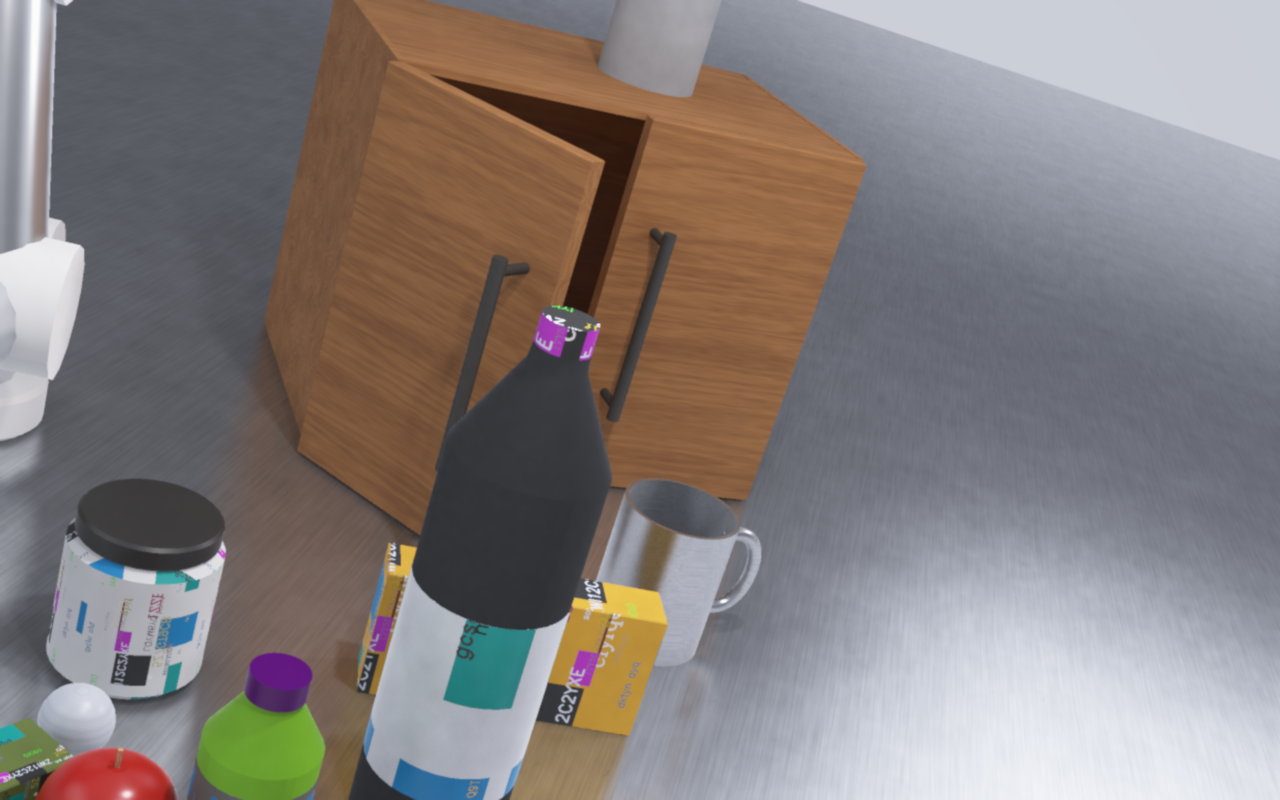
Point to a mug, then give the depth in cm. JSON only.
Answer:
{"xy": [677, 556], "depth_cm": 107.9}

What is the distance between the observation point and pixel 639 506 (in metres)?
1.146

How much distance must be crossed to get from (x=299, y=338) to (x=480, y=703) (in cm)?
58.4

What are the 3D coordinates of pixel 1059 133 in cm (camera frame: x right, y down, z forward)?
(109.7, -69.7, 411.2)

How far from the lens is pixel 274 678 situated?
741 mm

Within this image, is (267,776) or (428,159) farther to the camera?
(428,159)

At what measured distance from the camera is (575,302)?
61.78 inches

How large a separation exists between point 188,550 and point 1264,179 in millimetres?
4186

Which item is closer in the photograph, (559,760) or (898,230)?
(559,760)

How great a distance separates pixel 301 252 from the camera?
1.356 meters

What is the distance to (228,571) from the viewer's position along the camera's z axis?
1.064m

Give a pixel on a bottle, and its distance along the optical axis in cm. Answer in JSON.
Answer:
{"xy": [262, 738], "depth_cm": 73.9}

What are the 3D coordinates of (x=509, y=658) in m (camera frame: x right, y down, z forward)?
(-0.067, 0.133, 0.811)

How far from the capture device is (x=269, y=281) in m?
1.562

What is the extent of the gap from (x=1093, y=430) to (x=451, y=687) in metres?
1.270

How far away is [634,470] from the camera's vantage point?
1.356 metres

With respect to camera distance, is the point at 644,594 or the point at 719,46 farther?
the point at 719,46

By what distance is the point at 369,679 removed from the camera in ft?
3.211

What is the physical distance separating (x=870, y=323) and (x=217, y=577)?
1.264m
